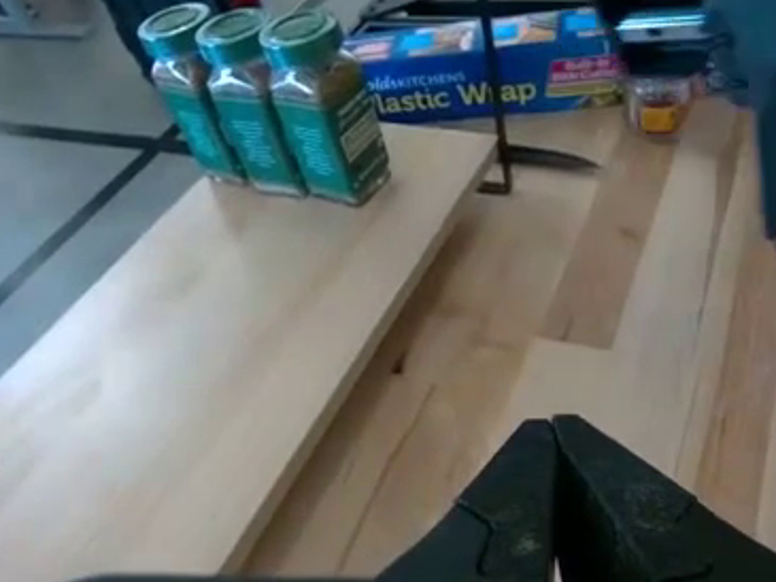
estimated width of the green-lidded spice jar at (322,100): 5.2 centimeters
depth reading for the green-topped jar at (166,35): 39.4 centimeters
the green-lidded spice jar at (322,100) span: 11.2 centimeters
